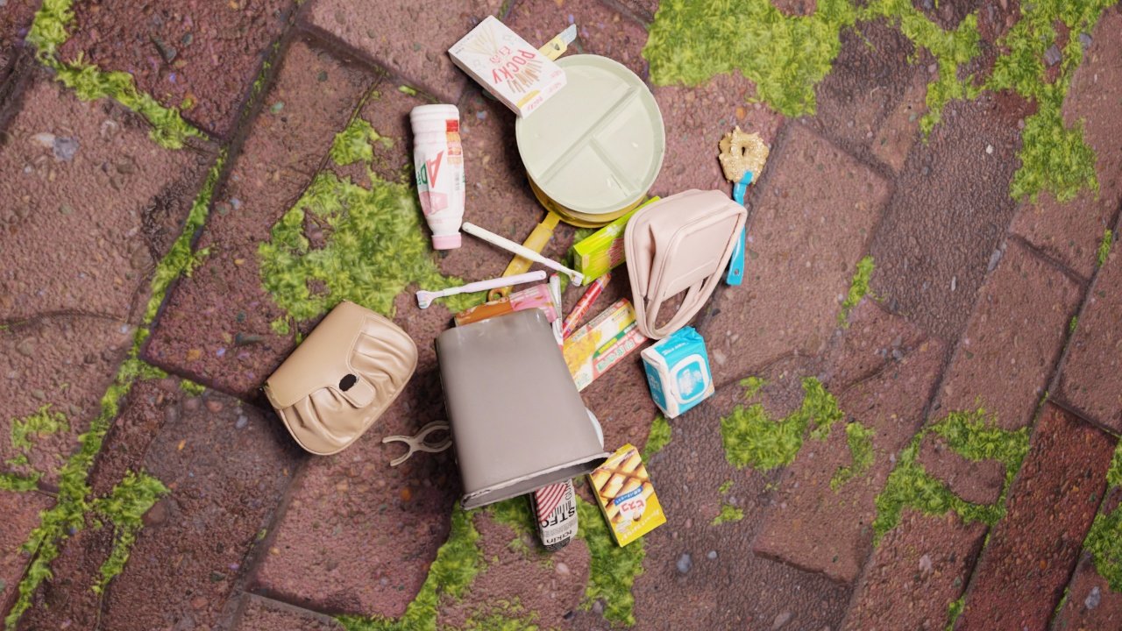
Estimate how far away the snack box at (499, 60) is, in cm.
111.8
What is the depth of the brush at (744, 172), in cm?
128.5
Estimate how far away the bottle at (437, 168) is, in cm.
112.8
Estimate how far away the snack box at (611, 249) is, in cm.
121.3
